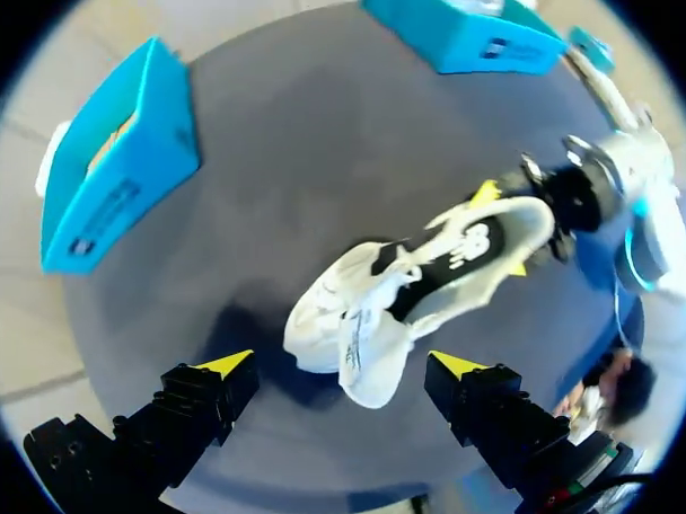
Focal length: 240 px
how far away is pixel [405, 153] from the insole at [448, 259] -> In the real scene, the insole at [448, 259] and pixel [405, 153] are separated by 5.8 in, point to point.
What's the camera's distance to the insole at [448, 259]? -> From the lens, the insole at [448, 259] is about 9.2 in away.
Based on this photo, what's the distance between pixel [188, 215] and pixel [311, 244]? -> The direct distance between pixel [188, 215] and pixel [311, 244] works out to 7.3 in.
Give me the range from the camera to pixel [475, 166]. -> From the lens, pixel [475, 166] is about 10.9 in away.
What is the distance between the camera and pixel [188, 215]? -> The estimated depth of pixel [188, 215] from the camera is 11.2 in.
How far is pixel [190, 339] away from pixel [475, 166]? -> Straight-line distance, pixel [190, 339] to pixel [475, 166]: 18.4 in.
